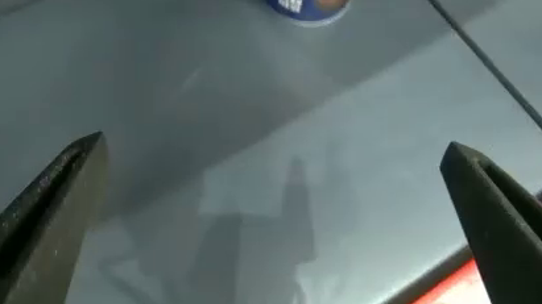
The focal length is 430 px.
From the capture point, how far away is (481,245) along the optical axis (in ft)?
0.364

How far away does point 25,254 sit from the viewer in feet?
0.248

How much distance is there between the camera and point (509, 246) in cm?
9.9

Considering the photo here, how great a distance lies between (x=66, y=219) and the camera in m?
0.092

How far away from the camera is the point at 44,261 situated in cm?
8.1

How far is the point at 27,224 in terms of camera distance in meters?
0.084

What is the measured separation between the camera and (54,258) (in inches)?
3.38
